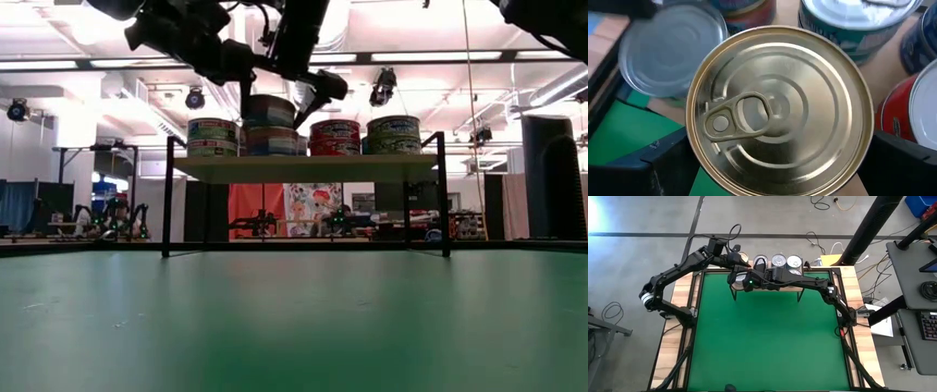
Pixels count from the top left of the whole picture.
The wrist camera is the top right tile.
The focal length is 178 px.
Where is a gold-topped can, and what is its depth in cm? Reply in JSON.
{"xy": [779, 109], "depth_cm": 8.6}
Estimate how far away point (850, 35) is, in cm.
13.1
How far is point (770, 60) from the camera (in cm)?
9.0
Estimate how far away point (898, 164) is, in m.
0.067
